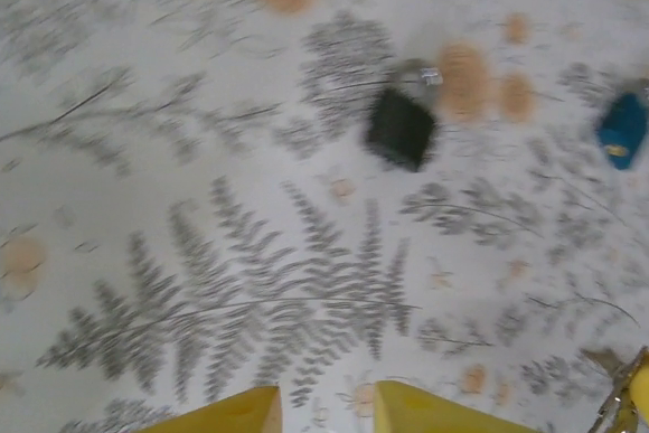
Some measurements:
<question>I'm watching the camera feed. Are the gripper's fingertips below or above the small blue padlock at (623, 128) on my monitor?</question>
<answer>In the image, the gripper's fingertips are below the small blue padlock at (623, 128).</answer>
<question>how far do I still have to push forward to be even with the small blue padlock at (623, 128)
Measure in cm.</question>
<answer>About 21.2 cm.</answer>
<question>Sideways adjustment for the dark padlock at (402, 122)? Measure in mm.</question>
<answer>Looks like 35 mm right.</answer>
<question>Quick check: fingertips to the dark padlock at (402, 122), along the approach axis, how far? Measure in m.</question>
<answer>0.133 m.</answer>
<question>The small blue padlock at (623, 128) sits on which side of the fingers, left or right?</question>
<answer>It's right for the small blue padlock at (623, 128).</answer>
